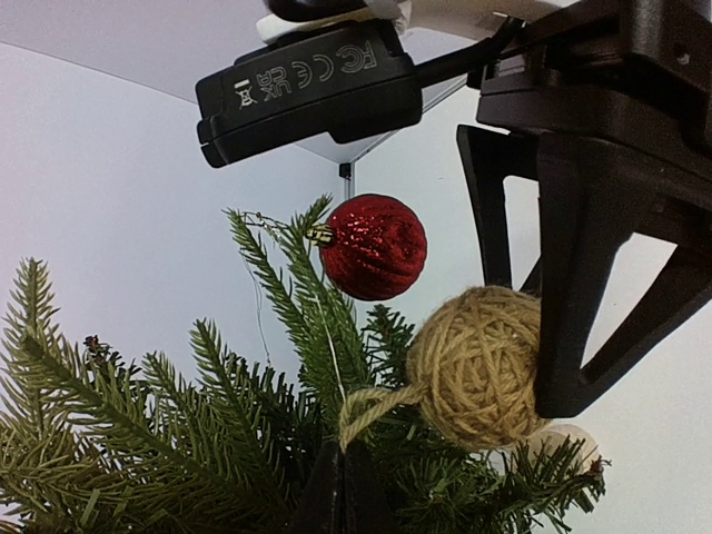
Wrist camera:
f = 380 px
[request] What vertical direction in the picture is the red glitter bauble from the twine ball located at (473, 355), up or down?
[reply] Up.
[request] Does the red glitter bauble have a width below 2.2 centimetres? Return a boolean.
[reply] False
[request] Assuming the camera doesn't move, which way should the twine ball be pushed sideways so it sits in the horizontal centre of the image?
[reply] Left.
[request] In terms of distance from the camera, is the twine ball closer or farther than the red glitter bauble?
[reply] Closer.
